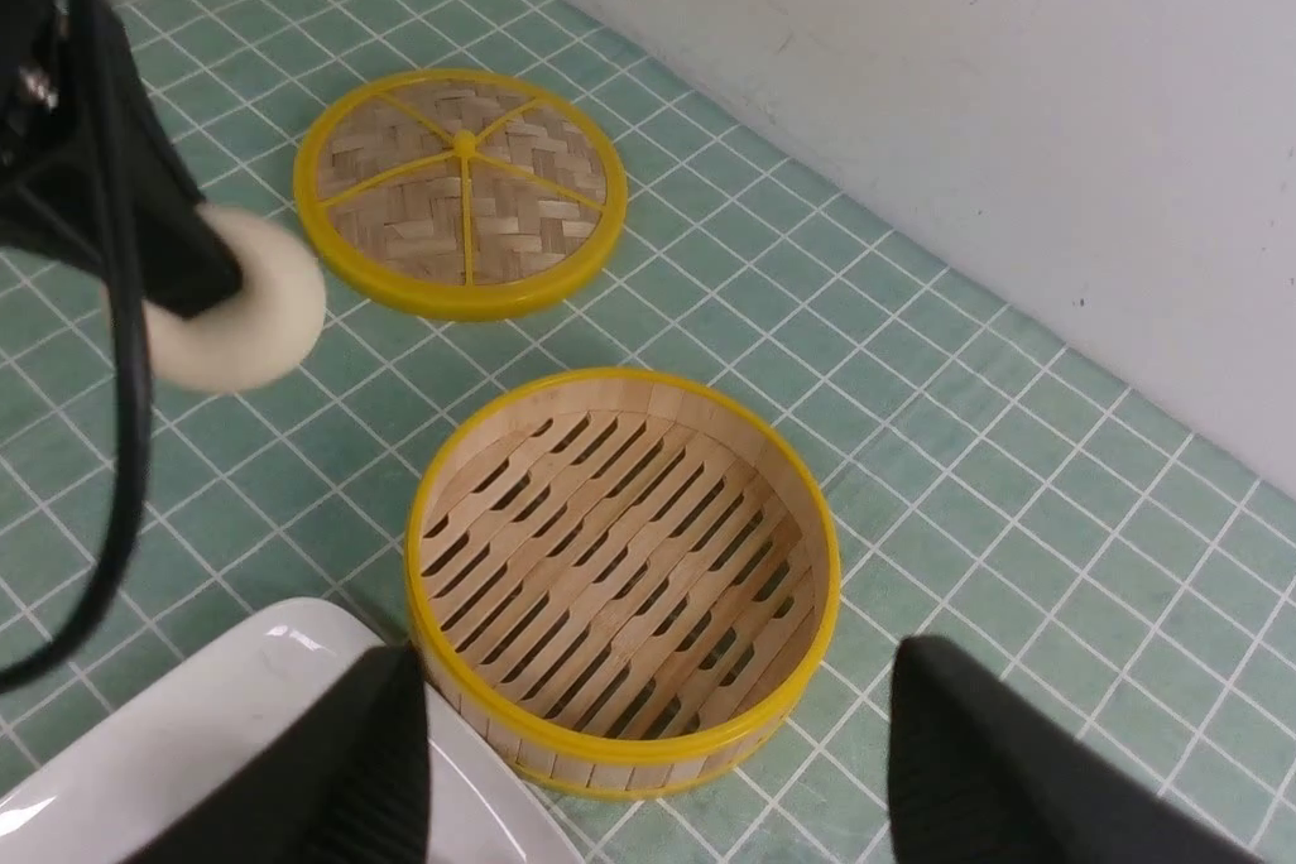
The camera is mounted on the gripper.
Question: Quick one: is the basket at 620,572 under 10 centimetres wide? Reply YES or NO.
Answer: NO.

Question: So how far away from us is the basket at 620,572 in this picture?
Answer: 615 millimetres.

